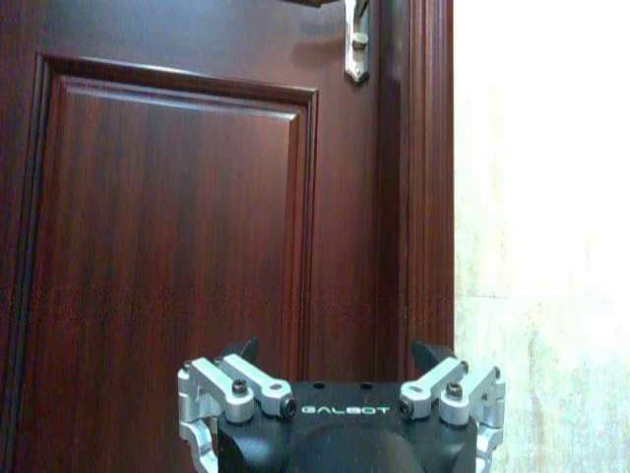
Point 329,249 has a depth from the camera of 555 mm.
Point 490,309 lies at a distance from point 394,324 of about 150 mm.
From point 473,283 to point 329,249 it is 234 mm.
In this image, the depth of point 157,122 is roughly 529 mm.
